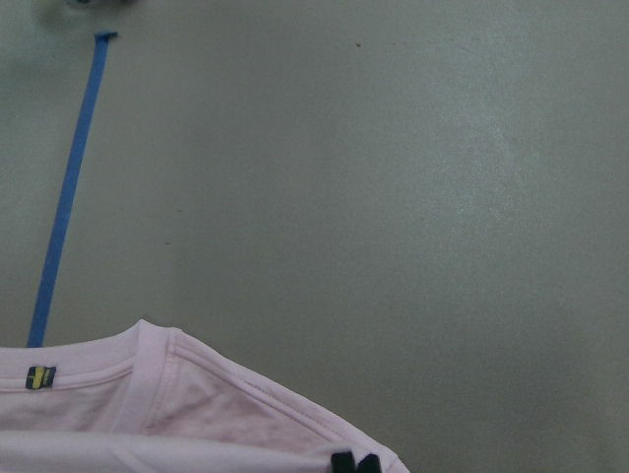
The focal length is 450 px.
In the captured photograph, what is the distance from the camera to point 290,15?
0.318 m

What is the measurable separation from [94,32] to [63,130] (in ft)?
0.272

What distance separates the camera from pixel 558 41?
0.928 feet

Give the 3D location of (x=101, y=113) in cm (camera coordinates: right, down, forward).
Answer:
(-14.6, -8.4, 31.3)

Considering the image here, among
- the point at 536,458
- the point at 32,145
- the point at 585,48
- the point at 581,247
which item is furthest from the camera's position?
the point at 32,145

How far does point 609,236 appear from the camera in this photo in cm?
24.2

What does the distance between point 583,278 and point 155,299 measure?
236mm

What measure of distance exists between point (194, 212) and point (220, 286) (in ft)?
0.167

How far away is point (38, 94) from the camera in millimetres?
327

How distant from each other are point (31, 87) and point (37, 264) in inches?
5.44

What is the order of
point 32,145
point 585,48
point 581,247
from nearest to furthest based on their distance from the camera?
1. point 581,247
2. point 585,48
3. point 32,145

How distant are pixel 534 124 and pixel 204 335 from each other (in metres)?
0.227

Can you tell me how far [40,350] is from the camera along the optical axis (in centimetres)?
26.6

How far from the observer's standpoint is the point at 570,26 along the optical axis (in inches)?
11.22

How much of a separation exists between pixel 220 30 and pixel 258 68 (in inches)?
1.80

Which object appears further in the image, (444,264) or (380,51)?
(380,51)

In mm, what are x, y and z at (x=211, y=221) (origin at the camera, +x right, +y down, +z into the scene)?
(-63, -9, 277)

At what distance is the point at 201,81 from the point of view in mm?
310

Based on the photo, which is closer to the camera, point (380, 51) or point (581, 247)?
point (581, 247)

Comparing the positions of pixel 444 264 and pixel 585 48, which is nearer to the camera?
pixel 444 264

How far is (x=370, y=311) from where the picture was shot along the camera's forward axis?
0.813ft

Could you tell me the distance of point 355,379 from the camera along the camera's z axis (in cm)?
23.8

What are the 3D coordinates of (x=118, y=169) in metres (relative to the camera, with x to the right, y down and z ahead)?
(-0.128, -0.043, 0.297)
